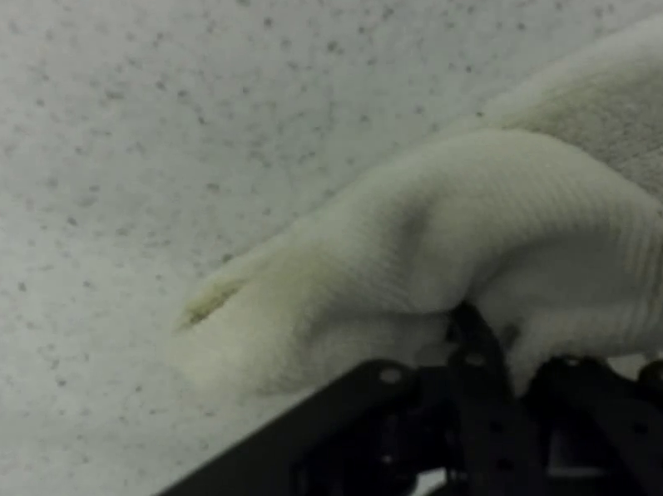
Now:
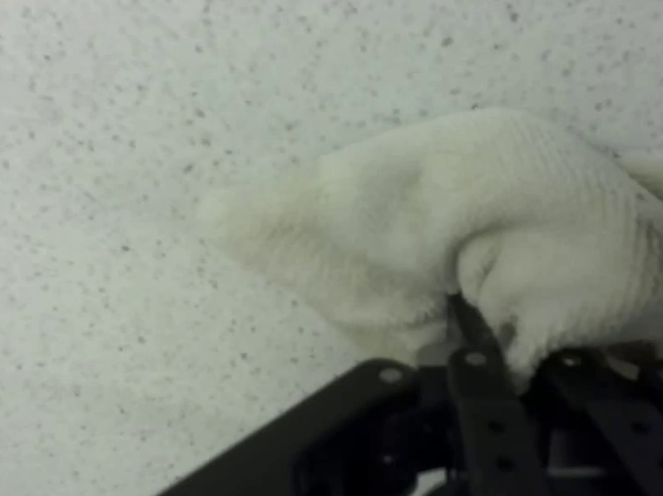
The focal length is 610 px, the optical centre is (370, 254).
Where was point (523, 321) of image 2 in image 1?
moved
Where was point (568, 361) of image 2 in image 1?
on the gripper
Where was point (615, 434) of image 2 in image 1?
on the gripper
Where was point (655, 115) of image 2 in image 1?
out of view
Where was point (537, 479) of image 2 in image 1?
on the gripper
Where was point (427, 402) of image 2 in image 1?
on the gripper
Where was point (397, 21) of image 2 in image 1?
out of view
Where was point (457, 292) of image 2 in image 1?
moved
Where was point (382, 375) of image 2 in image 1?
on the gripper
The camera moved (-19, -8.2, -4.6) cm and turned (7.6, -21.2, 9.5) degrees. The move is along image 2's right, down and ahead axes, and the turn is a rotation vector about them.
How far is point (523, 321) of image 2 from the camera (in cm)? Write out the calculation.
Match in image 1: it moved, so can't triangulate
Depth by eye ≈ 14.3 cm
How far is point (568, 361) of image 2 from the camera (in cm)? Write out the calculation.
Match in image 1: it moves with the camera, so can't triangulate
Depth by eye ≈ 12.6 cm
